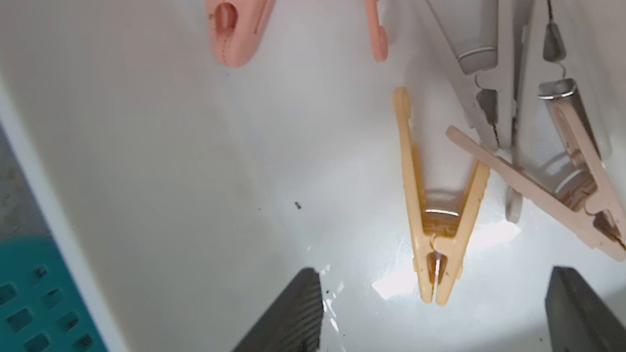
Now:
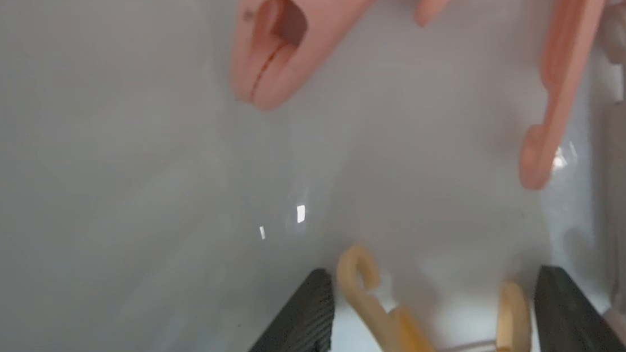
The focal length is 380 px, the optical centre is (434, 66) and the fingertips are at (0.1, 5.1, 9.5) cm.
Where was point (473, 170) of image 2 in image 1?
[355, 68]
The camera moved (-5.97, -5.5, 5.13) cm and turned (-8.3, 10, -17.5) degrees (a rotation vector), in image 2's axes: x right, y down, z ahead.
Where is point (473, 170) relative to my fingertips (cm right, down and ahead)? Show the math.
In image 1: (355, 68)
Lens distortion: small
Corrected for the turn = (355, 68) rotated by (8.3, -10, 17.5) degrees = (294, -24)
Parallax in y = -24 - 170 = -194 px
Pixels from centre = -24 - 66 = -90 px
Depth = (focal length * move down - pixels from centre * move ahead) / parallax = (380 * (-5.5) - (-90) * 5.13) / (-194) = (-2090 - (-461.7)) / (-194) = -1628.3 / (-194) = 8.4 cm
Right of the camera ≈ 0.9 cm
Down from the camera ≈ 2.1 cm
Offset = (right, down, depth) - fingertips = (0.9, 2.1, 8.4) - (0.1, 5.1, 9.5) = (0.8, -3.0, -1.1) cm
Between the fingers? no
